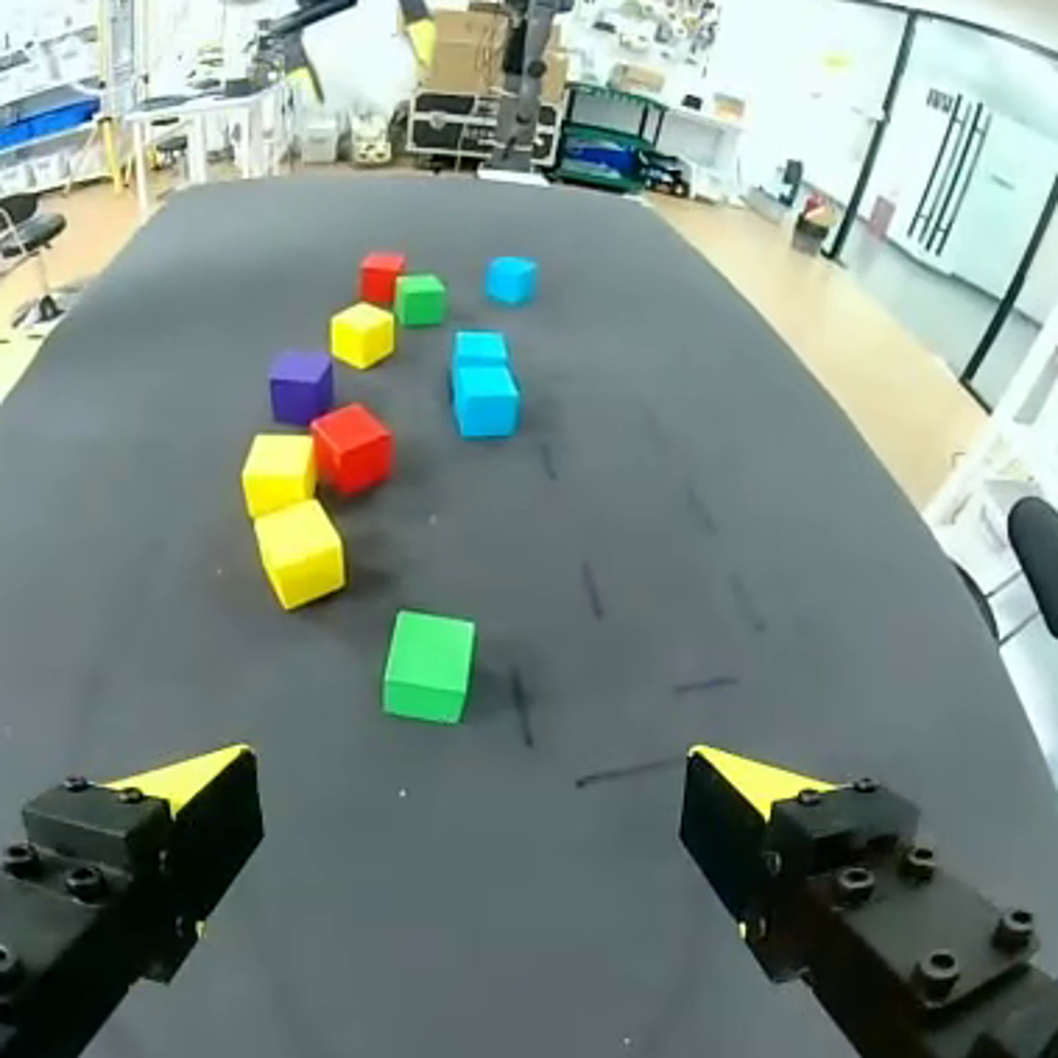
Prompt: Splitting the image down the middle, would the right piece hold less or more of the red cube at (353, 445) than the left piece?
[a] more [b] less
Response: b

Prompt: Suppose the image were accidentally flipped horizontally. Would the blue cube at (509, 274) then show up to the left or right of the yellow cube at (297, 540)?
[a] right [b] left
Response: b

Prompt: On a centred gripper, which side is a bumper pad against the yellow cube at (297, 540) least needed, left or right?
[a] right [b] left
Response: a

